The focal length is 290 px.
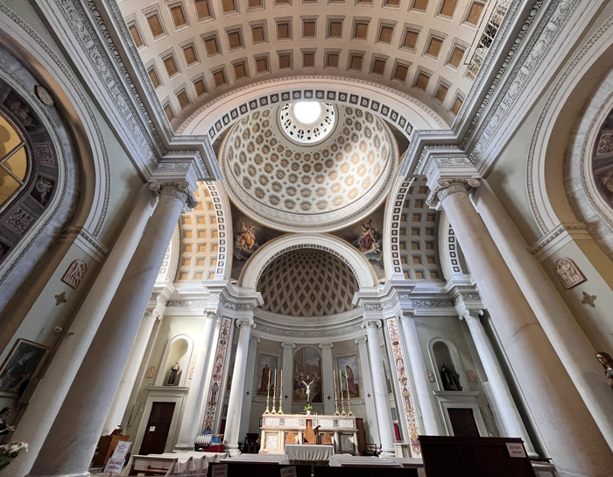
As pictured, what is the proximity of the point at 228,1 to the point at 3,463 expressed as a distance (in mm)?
10445

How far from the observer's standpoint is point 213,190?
561 inches

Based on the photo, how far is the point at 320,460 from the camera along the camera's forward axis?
29.7 feet

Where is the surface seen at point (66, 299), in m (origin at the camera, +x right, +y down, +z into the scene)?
(-4.28, 1.08, 5.14)

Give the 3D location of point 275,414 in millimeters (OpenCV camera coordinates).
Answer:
(-1379, 7788, 12812)

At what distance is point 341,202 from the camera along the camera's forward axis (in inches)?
707

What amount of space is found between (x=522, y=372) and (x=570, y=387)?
0.58 m

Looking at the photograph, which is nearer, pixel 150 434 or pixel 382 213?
pixel 150 434

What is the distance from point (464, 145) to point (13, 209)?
9.90 meters

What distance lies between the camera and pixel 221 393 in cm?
1232

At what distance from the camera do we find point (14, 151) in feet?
16.0

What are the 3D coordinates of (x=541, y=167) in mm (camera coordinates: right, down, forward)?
(4725, -1434, 5805)

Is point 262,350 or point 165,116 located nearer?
point 165,116

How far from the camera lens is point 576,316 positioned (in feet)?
16.1

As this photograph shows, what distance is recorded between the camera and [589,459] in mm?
3811

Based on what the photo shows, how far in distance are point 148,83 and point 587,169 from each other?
9.48 metres

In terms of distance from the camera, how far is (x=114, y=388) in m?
4.84

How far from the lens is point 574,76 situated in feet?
17.2

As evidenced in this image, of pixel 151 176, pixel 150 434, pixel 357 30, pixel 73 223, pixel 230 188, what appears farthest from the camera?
pixel 230 188

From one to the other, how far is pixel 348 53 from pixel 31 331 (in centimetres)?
1091

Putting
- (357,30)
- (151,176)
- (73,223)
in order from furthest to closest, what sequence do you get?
(357,30)
(151,176)
(73,223)

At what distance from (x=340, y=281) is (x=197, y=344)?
932cm

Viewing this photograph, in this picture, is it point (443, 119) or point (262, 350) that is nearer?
point (443, 119)
